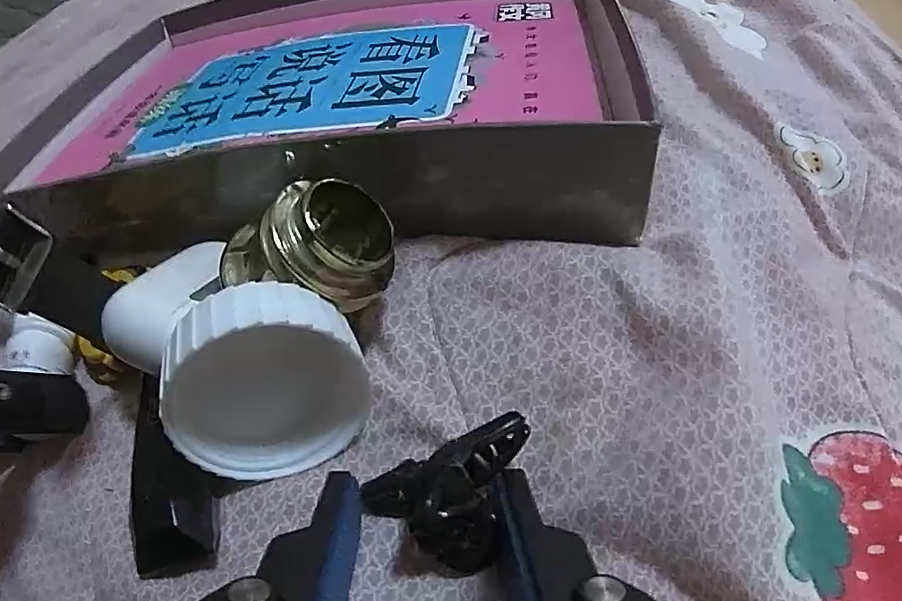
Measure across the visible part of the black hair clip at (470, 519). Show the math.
Actual size ≈ 2.8 cm
Edge pixels: (437, 449), (492, 564)
Apparent size = sqrt((492 - 437)^2 + (564 - 449)^2) = 127 px
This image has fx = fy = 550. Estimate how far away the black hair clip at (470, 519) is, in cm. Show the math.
Depth = focal length * actual size / apparent size = 550 * 2.8 / 127 = 12.1 cm
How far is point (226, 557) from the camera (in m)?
0.12
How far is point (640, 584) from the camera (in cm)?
10.3
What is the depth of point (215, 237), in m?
0.18
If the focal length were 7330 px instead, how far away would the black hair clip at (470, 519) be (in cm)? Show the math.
Depth = focal length * actual size / apparent size = 7330 * 2.8 / 127 = 161.6 cm
